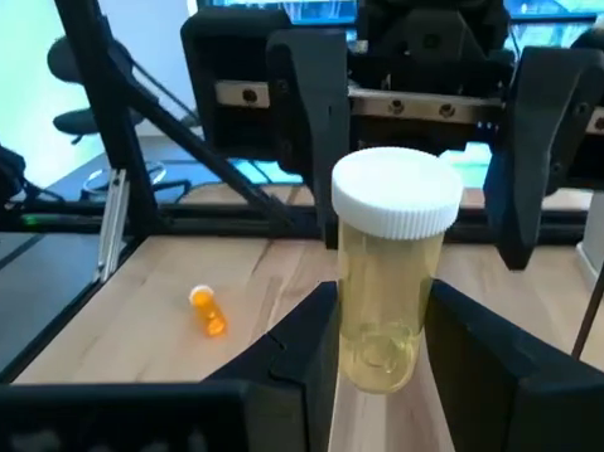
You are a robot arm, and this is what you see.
Comparing the point at <457, 189> with the point at <421, 97>, the object at greater depth is the point at <421, 97>.
The yellow medicine bottle at <386, 272> sits 8.9 cm from the camera.
The camera's distance to the point at <308, 58> comes out to 14.1 cm.
